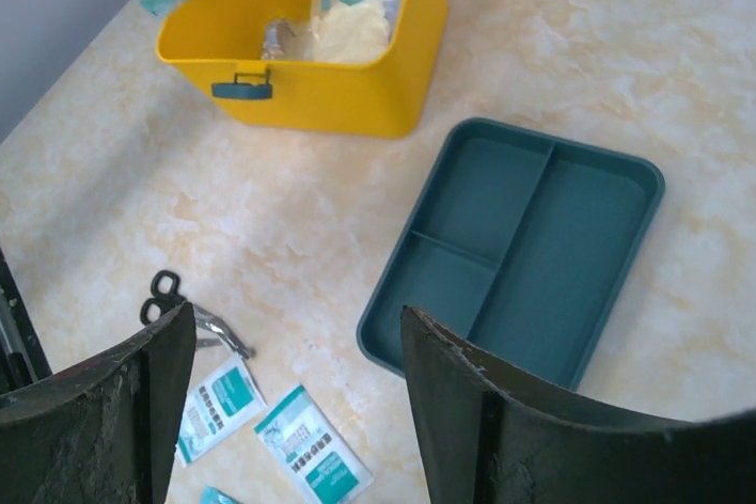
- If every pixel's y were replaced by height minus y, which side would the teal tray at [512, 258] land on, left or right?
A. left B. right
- B.
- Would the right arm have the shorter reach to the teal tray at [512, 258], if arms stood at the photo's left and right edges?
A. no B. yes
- B.
